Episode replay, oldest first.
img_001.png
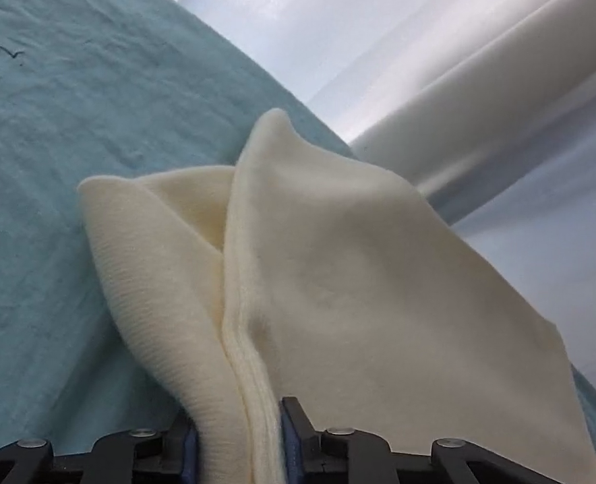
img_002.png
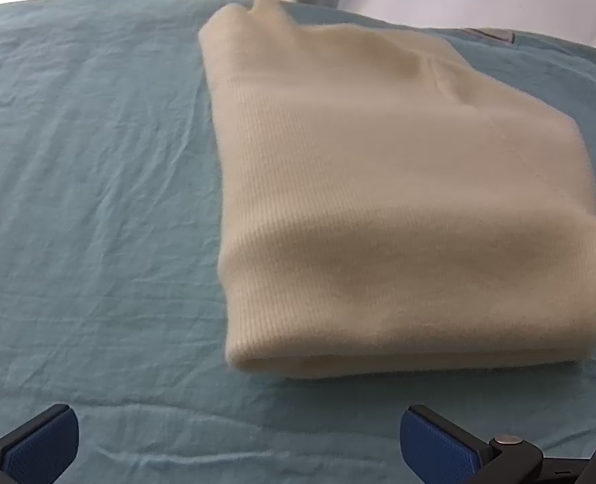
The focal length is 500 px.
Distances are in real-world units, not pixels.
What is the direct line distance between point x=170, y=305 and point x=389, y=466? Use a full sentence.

The actual distance between point x=170, y=305 and point x=389, y=466 is close to 0.129 metres.

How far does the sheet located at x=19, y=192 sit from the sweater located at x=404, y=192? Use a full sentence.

Measured in 3D, the distance from the sweater located at x=404, y=192 to the sheet located at x=19, y=192 is 0.220 metres.

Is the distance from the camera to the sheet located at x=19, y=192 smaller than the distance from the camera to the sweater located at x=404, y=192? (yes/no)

No.

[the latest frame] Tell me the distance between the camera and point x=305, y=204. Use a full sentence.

Seen from the camera, point x=305, y=204 lies at a depth of 0.216 metres.

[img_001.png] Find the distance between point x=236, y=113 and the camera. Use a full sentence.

The z-distance from the camera to point x=236, y=113 is 0.298 metres.

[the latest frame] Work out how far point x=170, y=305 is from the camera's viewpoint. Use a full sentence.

The depth at point x=170, y=305 is 0.239 metres.

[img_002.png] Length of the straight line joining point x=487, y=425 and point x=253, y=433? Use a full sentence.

The actual distance between point x=487, y=425 and point x=253, y=433 is close to 0.112 metres.

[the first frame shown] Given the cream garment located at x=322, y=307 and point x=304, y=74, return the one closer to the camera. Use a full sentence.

Depth-wise, of the cream garment located at x=322, y=307 and point x=304, y=74, the nearer is the cream garment located at x=322, y=307.

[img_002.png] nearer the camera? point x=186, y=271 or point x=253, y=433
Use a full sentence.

Of point x=186, y=271 and point x=253, y=433, the lower depth value goes to point x=253, y=433.

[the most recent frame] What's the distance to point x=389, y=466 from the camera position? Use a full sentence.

Point x=389, y=466 appears at a camera distance of 0.203 metres.

